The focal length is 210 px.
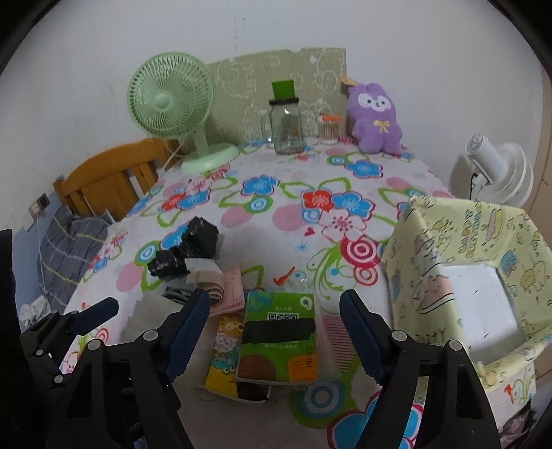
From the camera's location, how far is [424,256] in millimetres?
115

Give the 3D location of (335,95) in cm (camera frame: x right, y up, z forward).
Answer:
(17.4, 40.1, 48.8)

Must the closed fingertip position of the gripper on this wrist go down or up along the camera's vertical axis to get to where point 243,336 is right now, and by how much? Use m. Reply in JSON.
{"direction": "down", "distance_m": 0.035}

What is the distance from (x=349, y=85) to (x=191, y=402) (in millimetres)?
698

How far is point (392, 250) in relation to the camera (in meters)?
0.19

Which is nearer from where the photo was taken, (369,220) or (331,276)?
(331,276)

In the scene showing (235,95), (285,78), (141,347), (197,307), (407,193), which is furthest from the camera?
(235,95)

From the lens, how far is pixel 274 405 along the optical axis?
0.14m

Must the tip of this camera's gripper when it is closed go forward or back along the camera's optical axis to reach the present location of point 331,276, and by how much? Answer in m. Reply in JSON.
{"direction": "forward", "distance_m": 0.096}

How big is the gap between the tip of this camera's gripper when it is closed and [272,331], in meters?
0.03

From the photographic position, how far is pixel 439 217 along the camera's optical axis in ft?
0.49

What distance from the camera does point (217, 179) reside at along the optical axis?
17.61 inches

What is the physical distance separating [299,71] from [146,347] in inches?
25.31

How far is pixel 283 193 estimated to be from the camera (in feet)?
1.18

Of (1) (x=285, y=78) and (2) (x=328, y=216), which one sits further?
(1) (x=285, y=78)

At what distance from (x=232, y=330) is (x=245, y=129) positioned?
59.3 cm

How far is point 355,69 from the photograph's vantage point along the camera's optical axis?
0.42m

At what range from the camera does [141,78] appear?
29.1 cm

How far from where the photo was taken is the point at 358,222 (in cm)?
28.1

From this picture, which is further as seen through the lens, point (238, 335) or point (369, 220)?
point (369, 220)

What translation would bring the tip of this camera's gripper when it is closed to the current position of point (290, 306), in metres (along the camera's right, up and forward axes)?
(0.011, -0.016, 0.024)

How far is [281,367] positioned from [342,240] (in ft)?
0.60

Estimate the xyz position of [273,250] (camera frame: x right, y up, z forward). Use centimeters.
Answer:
(-0.2, -1.8, 26.6)

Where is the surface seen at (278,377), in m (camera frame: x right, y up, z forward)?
(0.003, -0.090, 0.114)

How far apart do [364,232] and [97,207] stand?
1.16m

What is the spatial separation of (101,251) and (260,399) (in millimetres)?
400

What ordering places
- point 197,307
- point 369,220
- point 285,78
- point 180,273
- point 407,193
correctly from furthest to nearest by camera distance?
point 285,78, point 407,193, point 369,220, point 180,273, point 197,307
